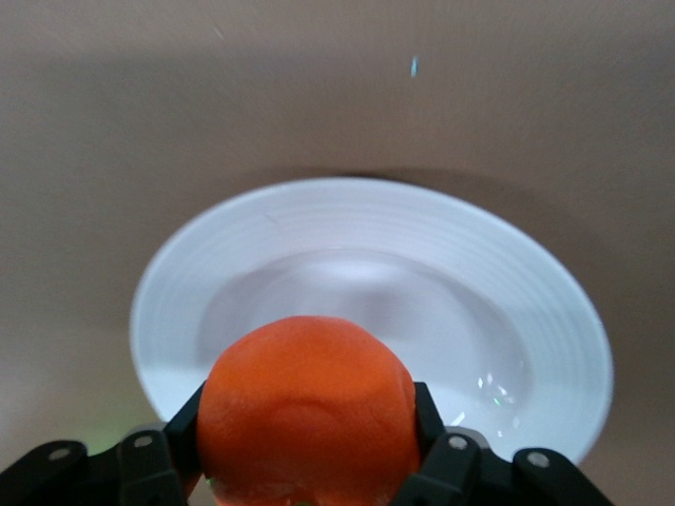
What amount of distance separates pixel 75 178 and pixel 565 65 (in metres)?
0.215

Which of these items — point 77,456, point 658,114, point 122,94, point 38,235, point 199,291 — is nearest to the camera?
point 77,456

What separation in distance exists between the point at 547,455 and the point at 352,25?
0.148 meters

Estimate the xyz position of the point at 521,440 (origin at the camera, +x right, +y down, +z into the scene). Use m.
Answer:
(0.090, 0.091, 0.203)

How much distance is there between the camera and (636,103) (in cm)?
14.3

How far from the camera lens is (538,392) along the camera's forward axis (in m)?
0.188

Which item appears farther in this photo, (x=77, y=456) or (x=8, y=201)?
(x=8, y=201)

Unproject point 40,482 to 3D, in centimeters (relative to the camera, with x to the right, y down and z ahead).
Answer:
(-6.8, 5.1, 9.2)

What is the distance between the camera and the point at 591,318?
0.162 meters

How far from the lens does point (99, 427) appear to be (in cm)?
29.9

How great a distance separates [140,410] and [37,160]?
17.5cm

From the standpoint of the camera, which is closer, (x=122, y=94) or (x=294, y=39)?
(x=294, y=39)

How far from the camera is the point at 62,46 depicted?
16.5 centimetres

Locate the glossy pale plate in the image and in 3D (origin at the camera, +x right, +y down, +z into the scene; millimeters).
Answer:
(506, 286), at (68, 12, 167)

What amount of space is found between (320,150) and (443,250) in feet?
0.214

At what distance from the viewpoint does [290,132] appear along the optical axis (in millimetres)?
168

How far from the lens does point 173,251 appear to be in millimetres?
183

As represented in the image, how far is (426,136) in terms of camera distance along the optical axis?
161mm
